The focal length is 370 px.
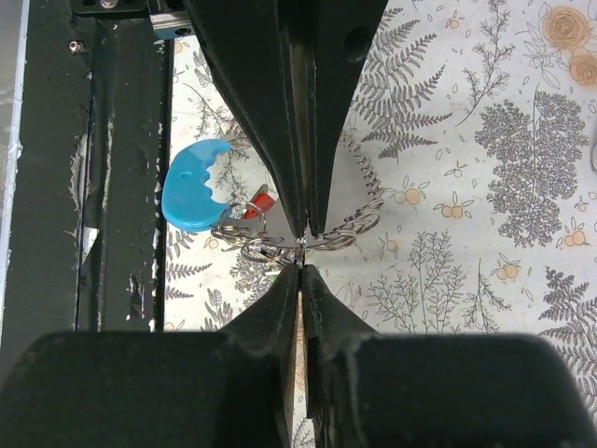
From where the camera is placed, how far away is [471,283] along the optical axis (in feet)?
0.908

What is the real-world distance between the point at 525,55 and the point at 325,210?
0.276 meters

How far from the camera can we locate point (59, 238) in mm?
287

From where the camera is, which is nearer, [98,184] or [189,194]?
[189,194]

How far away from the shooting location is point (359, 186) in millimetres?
289

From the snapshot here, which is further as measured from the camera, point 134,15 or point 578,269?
point 134,15

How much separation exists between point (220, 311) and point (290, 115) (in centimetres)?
20.6

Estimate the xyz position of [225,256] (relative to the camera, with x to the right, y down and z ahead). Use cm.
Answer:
(-6.0, 2.2, 28.5)

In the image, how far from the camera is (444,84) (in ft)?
0.981

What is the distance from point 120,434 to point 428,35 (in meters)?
0.352

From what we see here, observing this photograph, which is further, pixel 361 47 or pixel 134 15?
pixel 134 15

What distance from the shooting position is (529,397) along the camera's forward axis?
0.101ft

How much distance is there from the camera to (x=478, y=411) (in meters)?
0.030

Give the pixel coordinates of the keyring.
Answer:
[244, 247]

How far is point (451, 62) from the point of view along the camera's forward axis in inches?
11.88

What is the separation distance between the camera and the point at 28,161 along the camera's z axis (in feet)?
0.972

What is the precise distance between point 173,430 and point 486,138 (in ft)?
1.048

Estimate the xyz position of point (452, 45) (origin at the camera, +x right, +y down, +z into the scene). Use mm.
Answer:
(127, -154, 304)
